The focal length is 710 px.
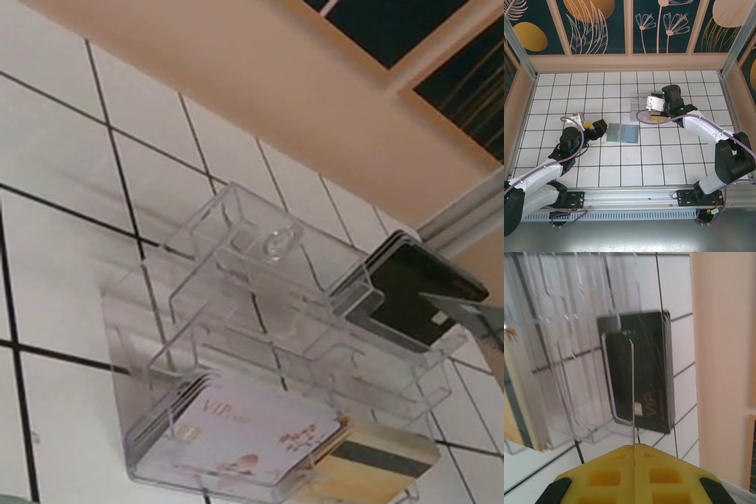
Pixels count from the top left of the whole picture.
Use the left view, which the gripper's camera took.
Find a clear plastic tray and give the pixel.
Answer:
[251,247]

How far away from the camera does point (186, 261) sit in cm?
45.0

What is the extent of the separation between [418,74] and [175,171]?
32.0 cm

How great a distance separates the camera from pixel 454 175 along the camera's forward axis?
87.3 centimetres

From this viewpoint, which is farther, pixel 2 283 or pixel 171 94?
pixel 171 94

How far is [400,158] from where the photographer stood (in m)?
0.814

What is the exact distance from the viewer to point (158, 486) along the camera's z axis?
1.035 ft

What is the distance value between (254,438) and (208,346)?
2.04 inches

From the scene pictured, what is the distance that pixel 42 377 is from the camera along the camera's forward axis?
11.85 inches

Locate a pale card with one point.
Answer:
[251,433]

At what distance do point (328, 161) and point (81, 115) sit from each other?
1.166ft

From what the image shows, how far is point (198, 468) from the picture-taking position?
325 mm

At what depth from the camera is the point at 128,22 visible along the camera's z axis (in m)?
0.563

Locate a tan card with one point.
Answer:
(371,472)

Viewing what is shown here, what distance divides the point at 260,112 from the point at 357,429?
0.385 metres

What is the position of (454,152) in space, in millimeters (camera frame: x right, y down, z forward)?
(218, -109, 841)

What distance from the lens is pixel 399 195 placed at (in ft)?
2.822

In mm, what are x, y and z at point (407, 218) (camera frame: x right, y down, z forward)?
(182, -38, 900)

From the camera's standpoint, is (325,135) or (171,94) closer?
(171,94)

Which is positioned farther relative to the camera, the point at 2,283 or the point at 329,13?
the point at 329,13
